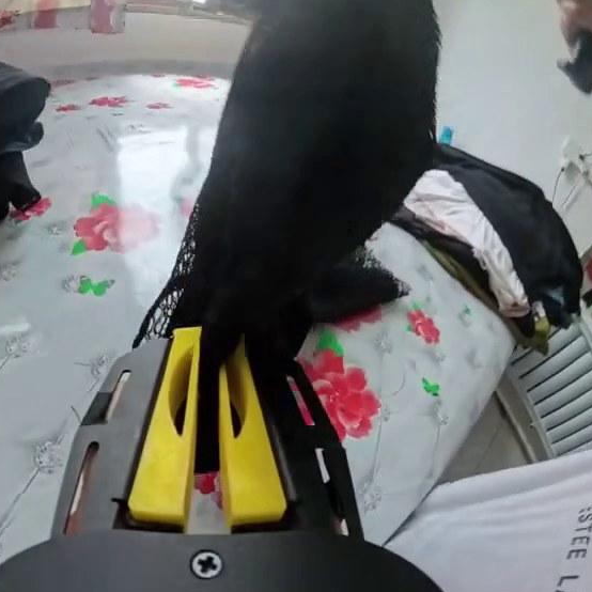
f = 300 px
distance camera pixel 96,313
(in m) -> 0.373
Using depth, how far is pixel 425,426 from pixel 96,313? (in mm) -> 571
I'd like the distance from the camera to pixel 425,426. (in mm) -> 479
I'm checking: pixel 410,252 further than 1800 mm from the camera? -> no
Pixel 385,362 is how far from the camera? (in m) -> 0.534
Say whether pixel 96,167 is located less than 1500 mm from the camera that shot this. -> yes
